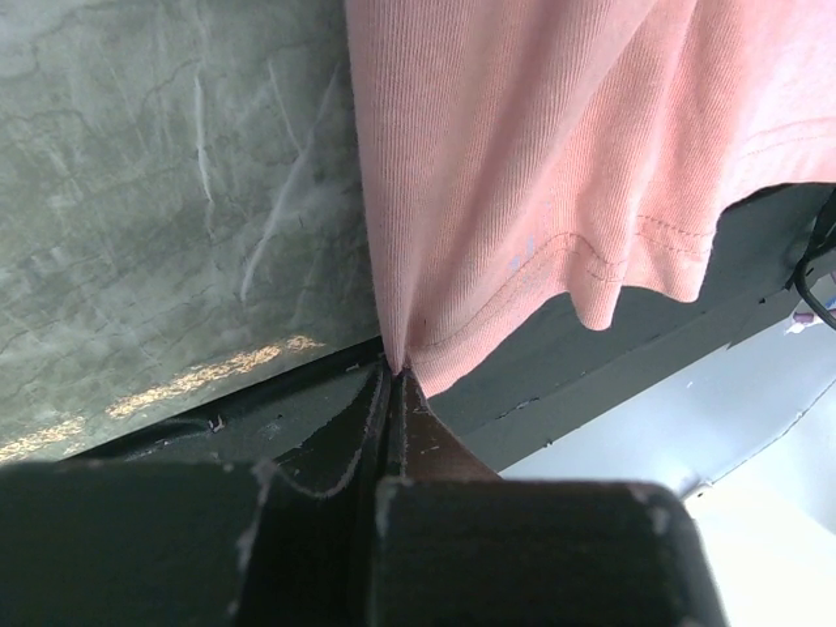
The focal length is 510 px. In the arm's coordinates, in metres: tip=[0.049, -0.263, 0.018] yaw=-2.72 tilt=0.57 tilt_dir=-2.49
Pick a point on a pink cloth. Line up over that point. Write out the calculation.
Pink cloth: pixel (555, 146)
Spot straight below the gripper: (376, 351)
Error right in the picture ≈ 0.043 m
Error up in the picture ≈ 0.063 m
Picture right, in the arm's axes = (cos(yaw), sin(yaw)) = (cos(-2.72), sin(-2.72)) = (-0.912, -0.409)
Picture up, in the arm's axes = (-sin(yaw), cos(yaw)) = (0.409, -0.912)
Move = error right × picture right + error up × picture up = 0.043 × (-0.912, -0.409) + 0.063 × (0.409, -0.912) = (-0.013, -0.075) m
Target = tip + move = (0.049, -0.263) + (-0.013, -0.075) = (0.036, -0.338) m
Length of the move = √((-0.013)² + (-0.075)²) = 0.076 m
Already lined up (within 0.02 m)? 0.076 ≥ 0.02, so no
